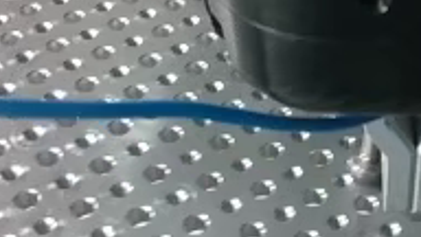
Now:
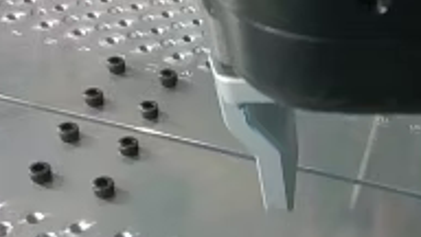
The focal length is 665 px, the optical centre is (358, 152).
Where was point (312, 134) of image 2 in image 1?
out of view
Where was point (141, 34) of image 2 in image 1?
out of view
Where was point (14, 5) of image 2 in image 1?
out of view
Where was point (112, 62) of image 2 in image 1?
out of view
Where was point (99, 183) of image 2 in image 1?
out of view
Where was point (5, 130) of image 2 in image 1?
out of view
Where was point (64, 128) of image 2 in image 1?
out of view
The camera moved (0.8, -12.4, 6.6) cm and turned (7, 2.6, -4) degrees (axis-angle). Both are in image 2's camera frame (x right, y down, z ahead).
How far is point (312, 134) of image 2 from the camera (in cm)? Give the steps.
In image 1: out of view, so can't triangulate
Estimated depth ~ 37.7 cm
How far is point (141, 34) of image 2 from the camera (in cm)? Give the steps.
In image 1: out of view, so can't triangulate
Estimated depth ~ 41.4 cm
